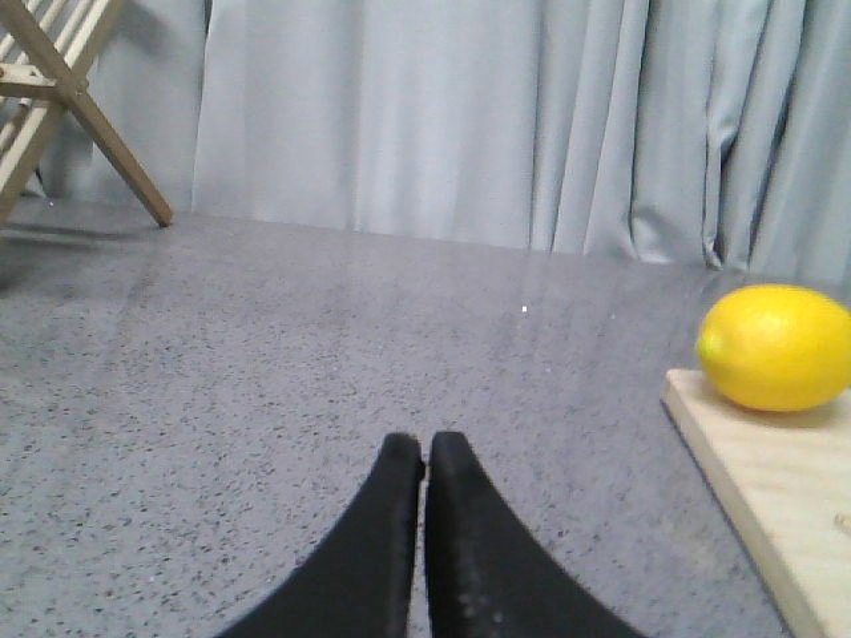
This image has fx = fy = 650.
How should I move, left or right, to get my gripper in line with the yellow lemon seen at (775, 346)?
It's right for the yellow lemon seen at (775, 346).
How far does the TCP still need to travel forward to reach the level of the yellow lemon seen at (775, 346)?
191 mm ahead.
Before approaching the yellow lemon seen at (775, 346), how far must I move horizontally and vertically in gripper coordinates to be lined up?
The gripper should go 172 mm to the right and 65 mm down.
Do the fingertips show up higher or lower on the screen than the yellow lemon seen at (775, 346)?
The fingertips are lower in the image.
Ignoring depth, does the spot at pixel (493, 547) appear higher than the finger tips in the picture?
No.
